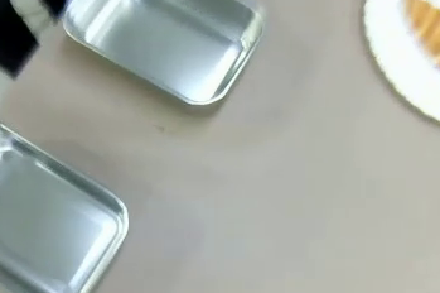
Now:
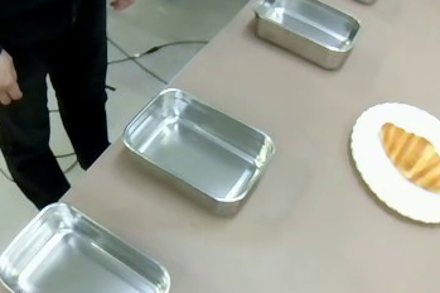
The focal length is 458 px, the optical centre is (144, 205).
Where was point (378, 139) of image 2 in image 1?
[399, 12]
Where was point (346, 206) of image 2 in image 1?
[357, 99]
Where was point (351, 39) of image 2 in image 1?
out of view
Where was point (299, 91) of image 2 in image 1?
out of view
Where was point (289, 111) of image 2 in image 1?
out of view
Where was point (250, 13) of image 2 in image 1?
out of view
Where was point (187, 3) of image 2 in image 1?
out of view
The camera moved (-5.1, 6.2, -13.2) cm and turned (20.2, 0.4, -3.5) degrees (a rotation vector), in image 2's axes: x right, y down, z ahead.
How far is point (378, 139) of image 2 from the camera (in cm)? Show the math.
In image 1: (399, 12)
Lens distortion: too large to triangulate
Depth ~ 64.9 cm
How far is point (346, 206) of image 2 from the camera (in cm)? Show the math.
In image 1: (357, 99)
Lens distortion: too large to triangulate
Depth ~ 60.4 cm
